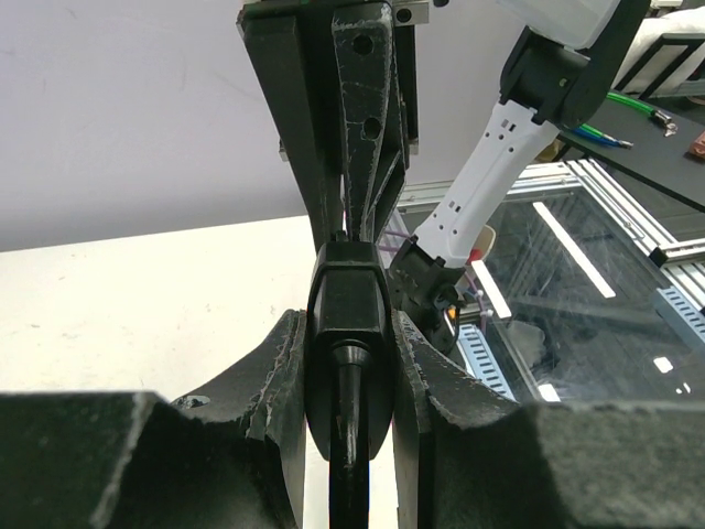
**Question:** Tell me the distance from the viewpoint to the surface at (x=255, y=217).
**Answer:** approximately 82.2 cm

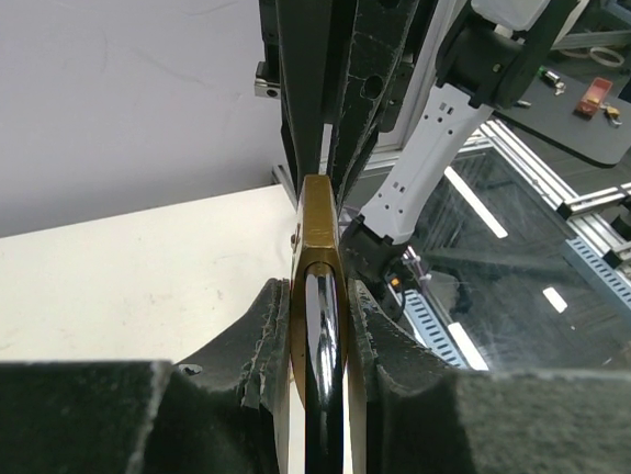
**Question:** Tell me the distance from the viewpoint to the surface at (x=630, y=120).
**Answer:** approximately 112.1 cm

